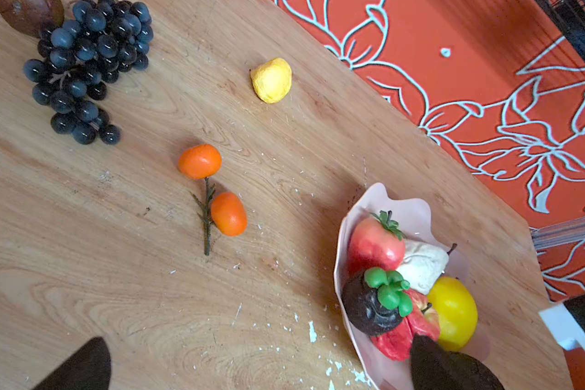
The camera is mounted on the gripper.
**Question:** To open up space between the gripper and the small yellow fruit at (x=271, y=77), which way should the gripper move sideways?
**Answer:** Left.

**Question:** Moving the gripper 10 cm ahead, are its fingertips carried past the bowl at (x=411, y=212)?
**Answer:** No.

**Question:** Looking at the picture, are the fingertips to the right or to the left of the red fruit at (x=377, y=248)?
**Answer:** Left.

**Question:** How far should the bowl at (x=411, y=212) move left/right, up/down and forward/back, in the camera's frame, to reach where the small yellow fruit at (x=271, y=77) is?
**Answer:** Left by 19.6 cm, up by 16.9 cm, back by 2.2 cm.

**Question:** Which direction, right or left, would a robot push the lemon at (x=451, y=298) to get it to the small yellow fruit at (x=271, y=77)?
**Answer:** Left.

**Question:** Compared to the small yellow fruit at (x=271, y=77), which way vertically is the lemon in the image, down or up?
**Answer:** Down.

**Question:** Relative to the photo, should the small yellow fruit at (x=271, y=77) be pushed down or up so it arrives at the red fruit at (x=377, y=248)?
**Answer:** Down.

